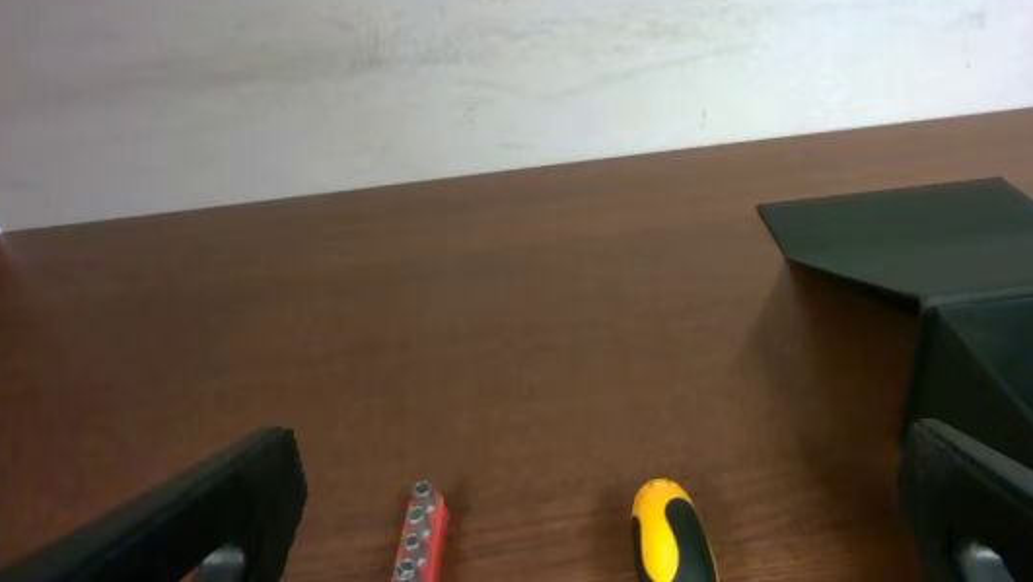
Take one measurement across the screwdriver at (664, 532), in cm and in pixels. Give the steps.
True span ~ 2.7 cm
Endpoints: (633, 536), (702, 528)
Apparent span = sqrt((702 - 633)**2 + (536 - 528)**2) = 69 px
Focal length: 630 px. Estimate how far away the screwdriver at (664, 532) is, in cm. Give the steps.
Distance = focal length * true span / apparent span = 630 * 2.7 / 69 = 24.7 cm
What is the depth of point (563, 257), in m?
0.48
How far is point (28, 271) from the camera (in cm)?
54.4
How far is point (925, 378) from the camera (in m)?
0.28
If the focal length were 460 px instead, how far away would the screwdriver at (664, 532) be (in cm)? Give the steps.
Distance = focal length * true span / apparent span = 460 * 2.7 / 69 = 18.0 cm
